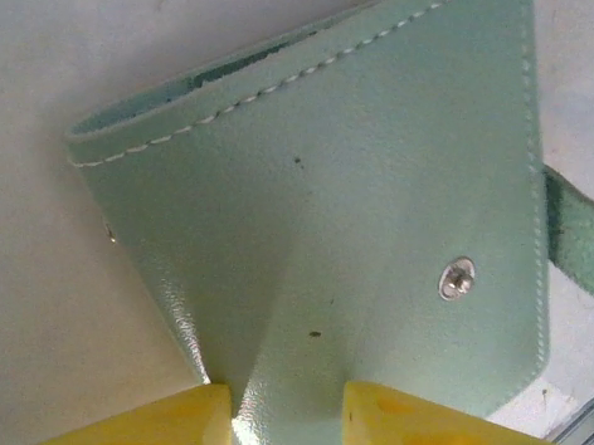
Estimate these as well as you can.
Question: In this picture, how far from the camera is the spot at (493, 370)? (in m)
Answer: 0.115

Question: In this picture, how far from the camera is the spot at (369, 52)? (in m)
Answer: 0.068

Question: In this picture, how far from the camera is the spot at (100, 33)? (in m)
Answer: 0.067

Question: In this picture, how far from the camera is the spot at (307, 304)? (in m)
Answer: 0.082

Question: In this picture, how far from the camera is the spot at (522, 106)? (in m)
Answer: 0.086

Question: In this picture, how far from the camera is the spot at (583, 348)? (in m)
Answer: 0.209

